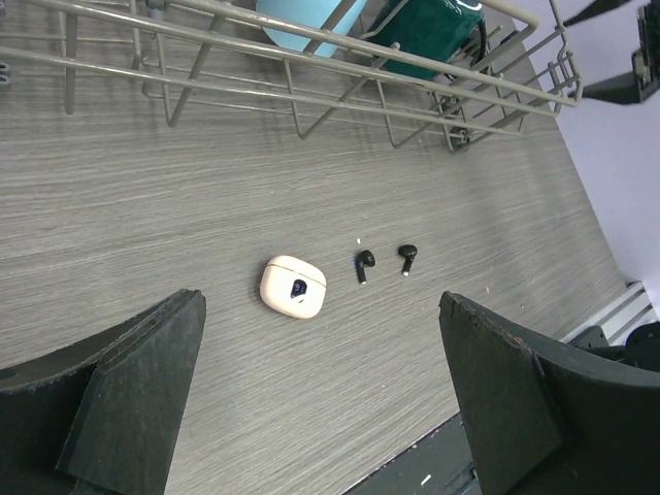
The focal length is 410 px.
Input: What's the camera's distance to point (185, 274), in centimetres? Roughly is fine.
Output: about 29 centimetres
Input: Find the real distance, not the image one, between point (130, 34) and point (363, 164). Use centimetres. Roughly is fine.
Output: about 23 centimetres
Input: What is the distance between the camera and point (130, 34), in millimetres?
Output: about 318 millimetres
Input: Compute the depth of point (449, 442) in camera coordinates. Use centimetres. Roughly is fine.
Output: about 38 centimetres
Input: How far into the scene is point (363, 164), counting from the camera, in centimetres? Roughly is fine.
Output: about 42 centimetres
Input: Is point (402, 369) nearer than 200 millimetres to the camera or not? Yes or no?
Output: no
